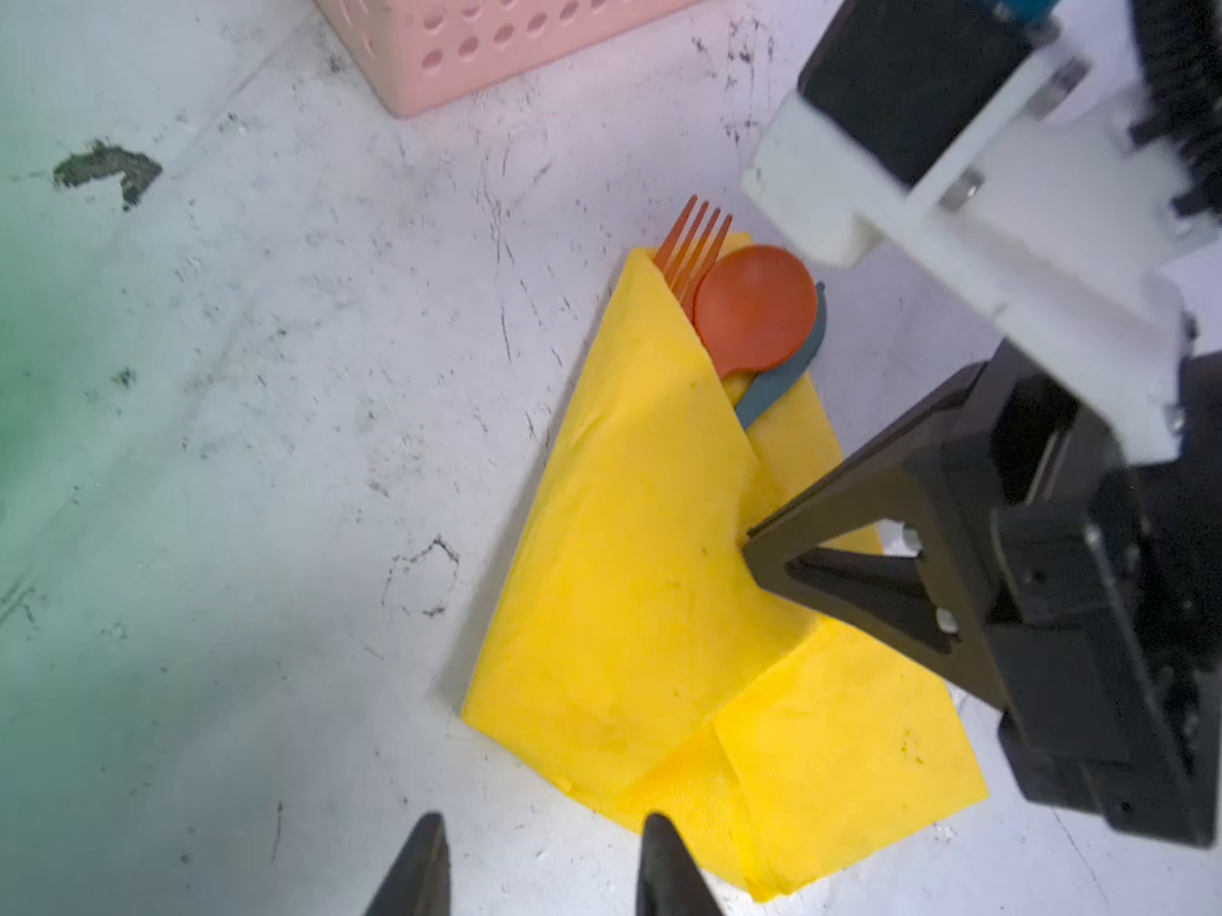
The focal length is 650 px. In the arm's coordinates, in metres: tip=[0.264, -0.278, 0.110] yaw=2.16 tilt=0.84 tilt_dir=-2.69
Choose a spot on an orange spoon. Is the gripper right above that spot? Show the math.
Orange spoon: at (753, 301)
Where the gripper would land: (494, 807)
Offset right in the picture ≈ 0.085 m
Offset up in the picture ≈ 0.151 m
Picture right, in the arm's axes = (cos(yaw), sin(yaw)) = (cos(2.16), sin(2.16)) = (-0.556, 0.831)
Picture up, in the arm's axes = (-sin(yaw), cos(yaw)) = (-0.831, -0.556)
Move = offset right * picture right + offset up * picture up = 0.085 * (-0.556, 0.831) + 0.151 * (-0.831, -0.556) = (-0.173, -0.013) m
Target = tip + move = (0.264, -0.278) + (-0.173, -0.013) = (0.091, -0.291) m
Distance to move = sqrt((-0.173)^2 + (-0.013)^2) = 0.173 m
Lined up (within 0.02 m)? 0.173 >= 0.02, so no
